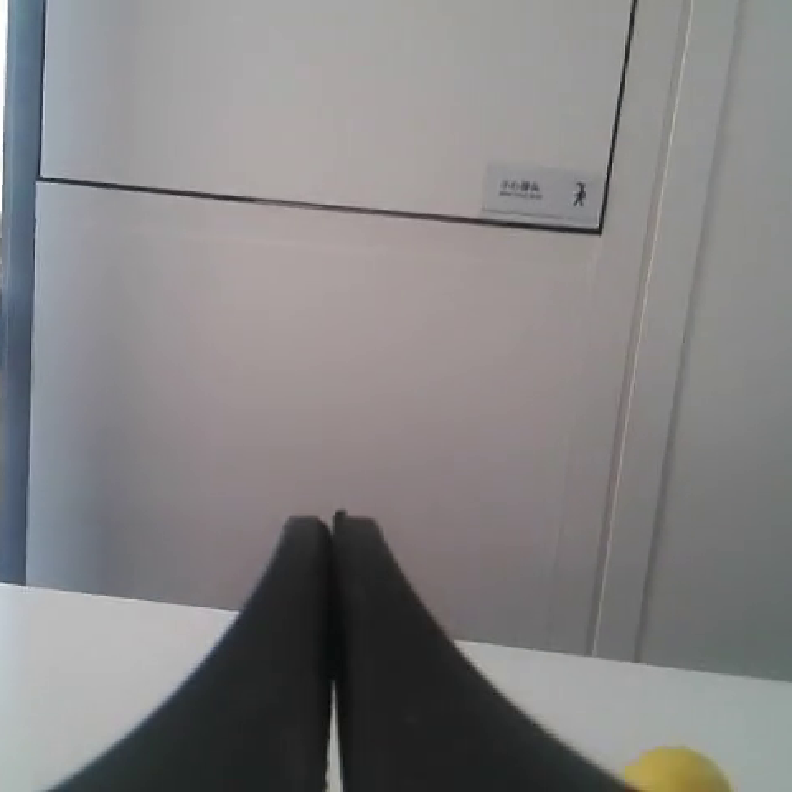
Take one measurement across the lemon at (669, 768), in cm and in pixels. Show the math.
True size ≈ 5.6 cm
Edge pixels: (626, 768), (720, 768)
Apparent size = 720 - 626 = 94 px
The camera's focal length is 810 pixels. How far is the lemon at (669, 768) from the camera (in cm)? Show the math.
Distance from the camera = focal length × true size / apparent size = 810 × 5.6 / 94 = 48.3 cm
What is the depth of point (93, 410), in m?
1.011
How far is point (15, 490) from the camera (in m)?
1.009
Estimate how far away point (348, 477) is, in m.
1.001
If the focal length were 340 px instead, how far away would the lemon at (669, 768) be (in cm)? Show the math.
Distance from the camera = focal length × true size / apparent size = 340 × 5.6 / 94 = 20.3 cm
